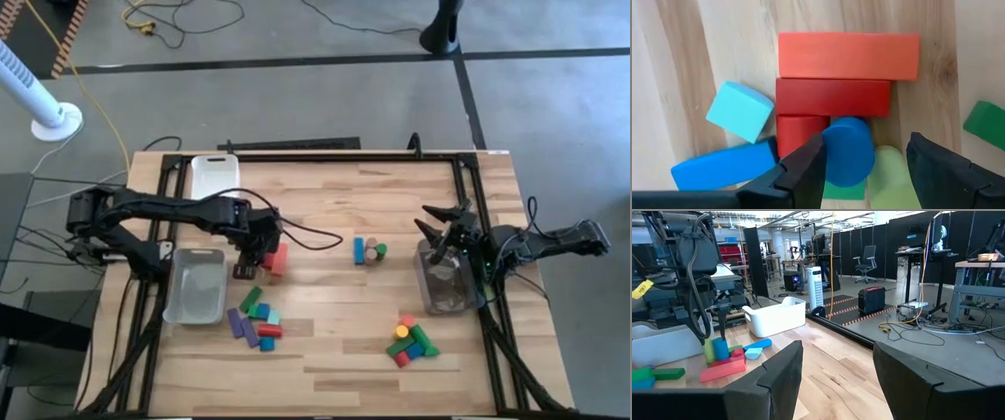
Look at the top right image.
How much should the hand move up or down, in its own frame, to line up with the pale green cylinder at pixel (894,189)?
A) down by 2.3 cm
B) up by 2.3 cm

A)

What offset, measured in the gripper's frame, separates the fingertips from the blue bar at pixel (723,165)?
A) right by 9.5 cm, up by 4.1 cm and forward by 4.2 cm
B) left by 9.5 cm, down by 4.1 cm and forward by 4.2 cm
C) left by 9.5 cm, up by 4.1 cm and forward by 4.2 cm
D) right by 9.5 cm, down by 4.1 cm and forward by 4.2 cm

B)

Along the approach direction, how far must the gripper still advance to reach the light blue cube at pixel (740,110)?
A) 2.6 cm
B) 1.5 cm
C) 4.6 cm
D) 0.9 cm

C)

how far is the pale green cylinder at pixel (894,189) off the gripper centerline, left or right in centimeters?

Right by 1.4 cm.

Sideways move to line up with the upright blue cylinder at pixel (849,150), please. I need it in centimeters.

Left by 0.8 cm.

